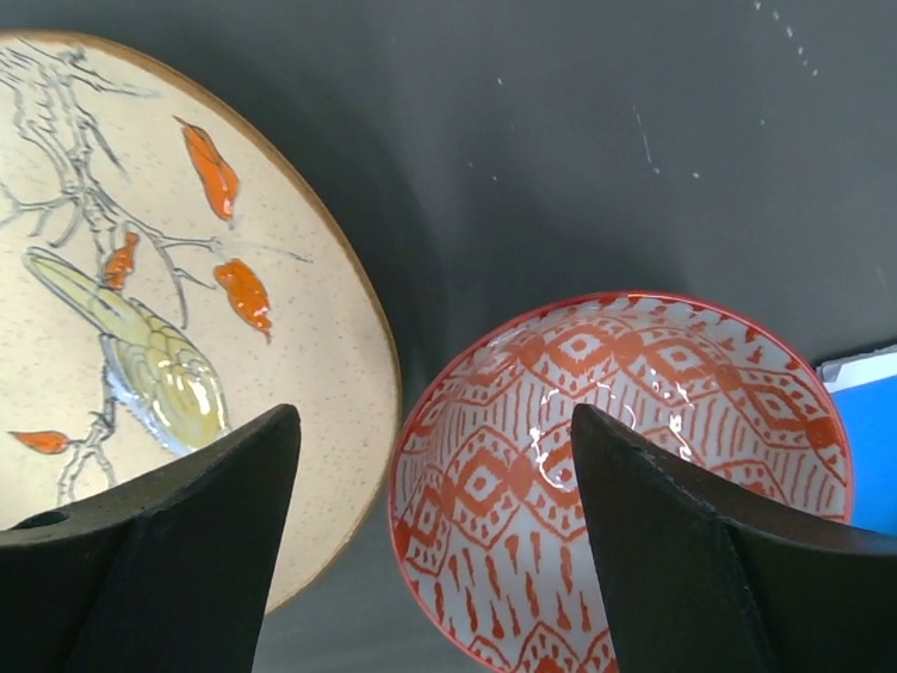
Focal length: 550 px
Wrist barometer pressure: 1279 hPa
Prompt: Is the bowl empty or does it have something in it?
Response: It looks empty.

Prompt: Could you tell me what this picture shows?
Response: Seen from above, a decorated plate and a patterned bowl sit side by side on a dark surface, with the gripper's two dark fingers in front of them.

Prompt: How far does the hand need to go straight ahead to be even with the peach plate seen at (167, 281) in millimeters? No need to be exact. Return JSON.
Response: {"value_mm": 51}

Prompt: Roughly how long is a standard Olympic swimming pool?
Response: 50 metres

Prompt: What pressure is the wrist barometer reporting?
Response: 1279 hPa

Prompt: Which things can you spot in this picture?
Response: There is a plate with a bird design, a red and white patterned bowl, a blue object at the right edge, and two dark gripper fingers.

